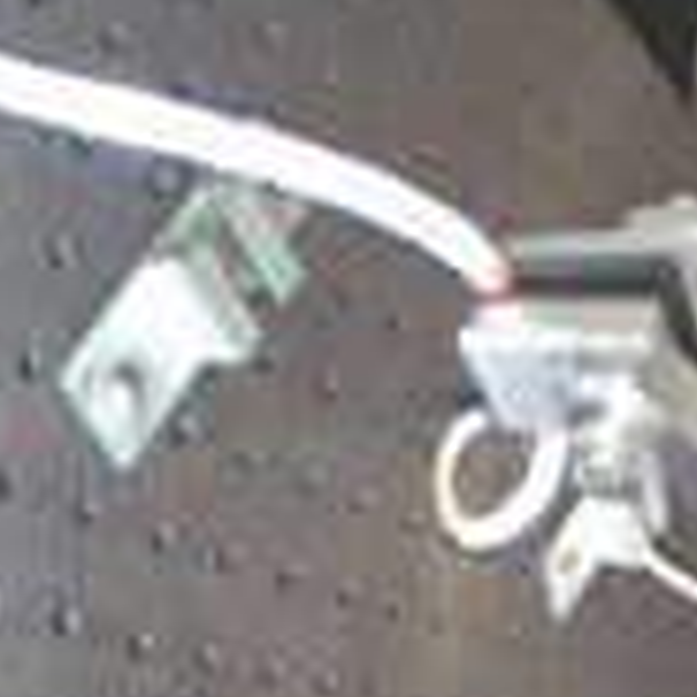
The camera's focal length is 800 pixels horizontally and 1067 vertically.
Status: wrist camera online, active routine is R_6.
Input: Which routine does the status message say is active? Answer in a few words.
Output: Routine R_6
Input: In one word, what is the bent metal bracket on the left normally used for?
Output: Holding
Input: Report the depth difference of point (371, 264) with respect to the fixture at (172, 317). Use centimetres. Leave out the unit.
Output: 5.2
Input: is point (409, 693) behind point (654, 195) depth-wise
Answer yes or no.
Output: no
Input: Which has the larger depth value, point (195, 386) or point (409, 631)?
Output: point (409, 631)
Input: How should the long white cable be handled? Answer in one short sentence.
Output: Guide it gently and avoid sharp bends or tugging on its end.
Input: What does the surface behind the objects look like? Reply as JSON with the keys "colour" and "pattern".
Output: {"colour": "dark grey-brown", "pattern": "rows of small holes"}
Input: How far is point (233, 356) from where the picture was taken? Use centimetres. Leave out the unit.
Output: 21.7
